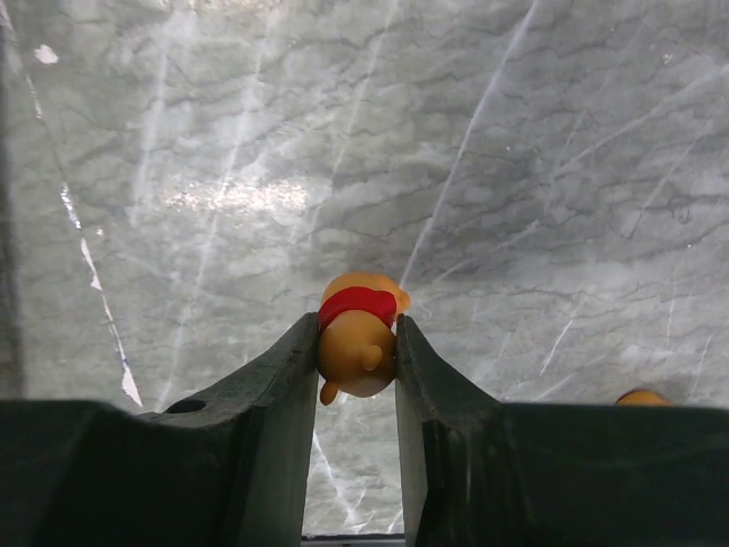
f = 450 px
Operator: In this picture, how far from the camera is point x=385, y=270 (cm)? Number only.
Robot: 18.0
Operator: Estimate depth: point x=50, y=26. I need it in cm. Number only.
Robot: 14.0
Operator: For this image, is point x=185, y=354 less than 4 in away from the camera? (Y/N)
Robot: N.
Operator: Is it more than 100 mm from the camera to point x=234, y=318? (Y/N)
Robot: Y.
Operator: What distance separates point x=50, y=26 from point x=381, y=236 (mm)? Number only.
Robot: 127
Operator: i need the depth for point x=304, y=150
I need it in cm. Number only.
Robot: 15.8
